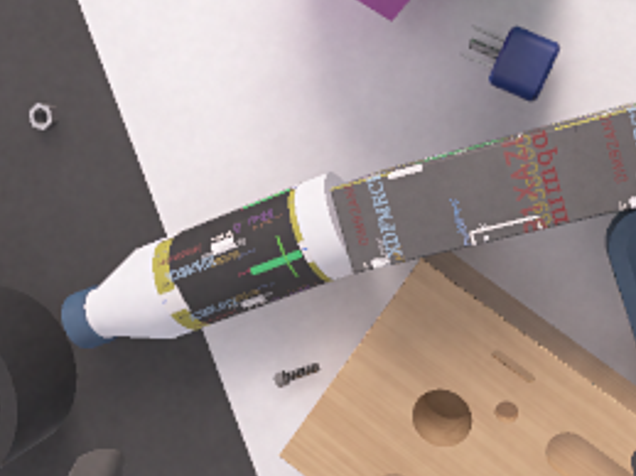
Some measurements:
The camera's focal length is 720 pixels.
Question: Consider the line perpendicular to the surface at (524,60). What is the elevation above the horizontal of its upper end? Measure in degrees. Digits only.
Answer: 90

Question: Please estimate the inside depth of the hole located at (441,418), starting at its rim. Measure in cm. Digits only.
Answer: 3.1

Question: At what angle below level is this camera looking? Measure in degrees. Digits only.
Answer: 70

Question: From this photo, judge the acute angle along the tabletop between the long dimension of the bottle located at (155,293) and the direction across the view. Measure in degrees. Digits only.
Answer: 23

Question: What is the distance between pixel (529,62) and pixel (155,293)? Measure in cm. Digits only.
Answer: 19.9

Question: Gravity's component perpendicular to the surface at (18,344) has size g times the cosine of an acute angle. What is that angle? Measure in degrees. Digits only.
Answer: 90

